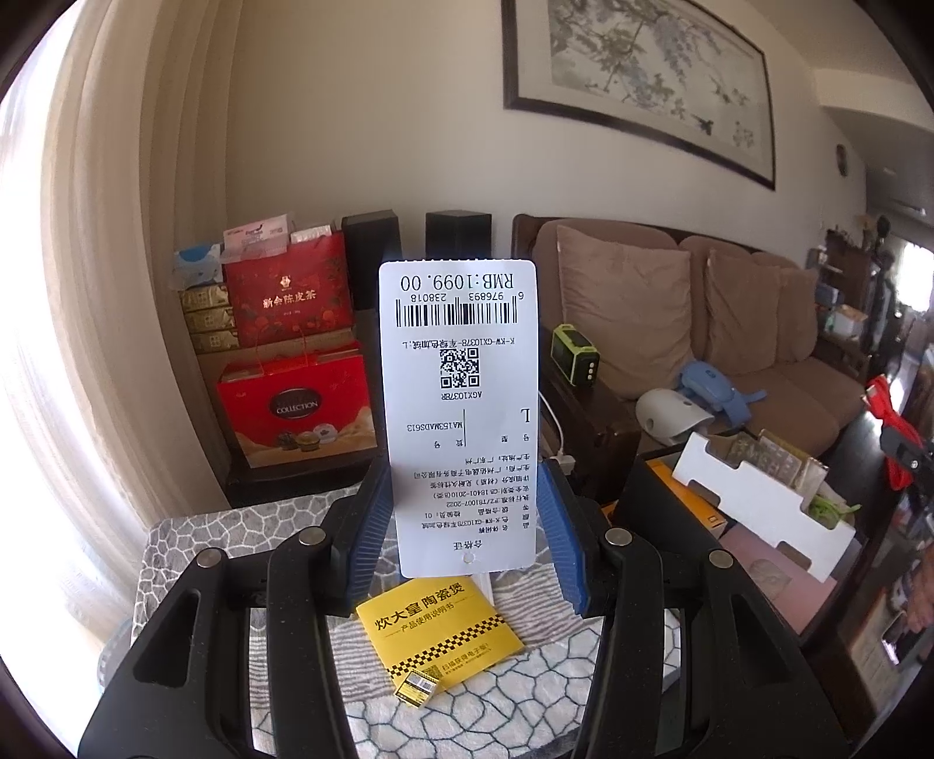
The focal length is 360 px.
| the tag at (459, 325) grip opening | 0.048 m. |
| real distance the tag at (459, 325) to the yellow instruction booklet at (439, 628) | 0.308 m. |
